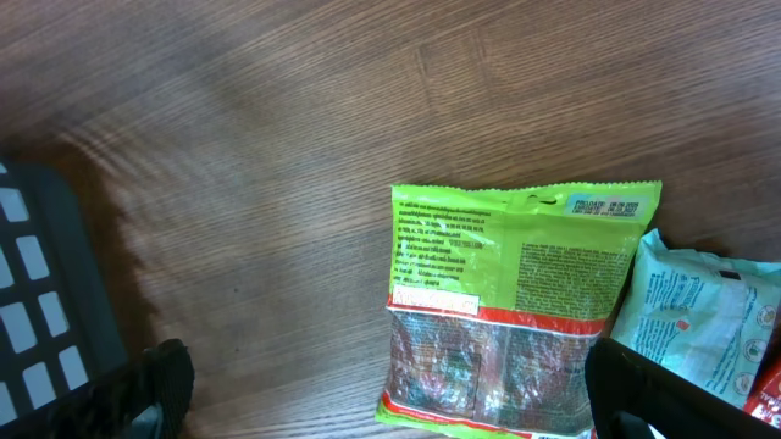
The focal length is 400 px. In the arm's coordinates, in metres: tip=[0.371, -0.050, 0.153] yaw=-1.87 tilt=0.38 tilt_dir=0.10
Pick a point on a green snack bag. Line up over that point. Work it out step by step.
Green snack bag: pixel (514, 256)
Going straight down, the gripper lands at: (426, 255)
Error right in the picture ≈ 0.049 m
Error up in the picture ≈ 0.001 m
Picture right, in the arm's axes = (cos(yaw), sin(yaw)) = (cos(-1.87), sin(-1.87)) = (-0.295, -0.956)
Picture up, in the arm's axes = (-sin(yaw), cos(yaw)) = (0.956, -0.295)
Move = error right × picture right + error up × picture up = 0.049 × (-0.295, -0.956) + 0.001 × (0.956, -0.295) = (-0.013, -0.047) m
Target = tip + move = (0.371, -0.050) + (-0.013, -0.047) = (0.358, -0.097) m
Length of the move = √((-0.013)² + (-0.047)²) = 0.049 m
Lined up before moving (within 0.02 m)? 0.049 ≥ 0.02, so no
